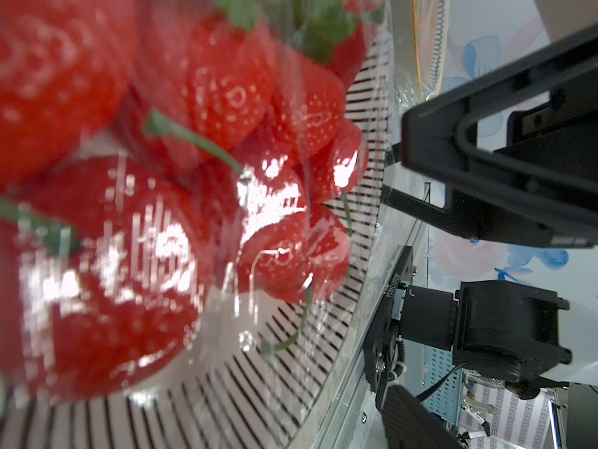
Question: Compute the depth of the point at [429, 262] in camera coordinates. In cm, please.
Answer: 70.2

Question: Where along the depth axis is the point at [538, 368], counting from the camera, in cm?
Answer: 31.2

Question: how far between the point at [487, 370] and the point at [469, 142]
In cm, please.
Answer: 31.4

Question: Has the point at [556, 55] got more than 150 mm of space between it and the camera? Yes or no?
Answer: no

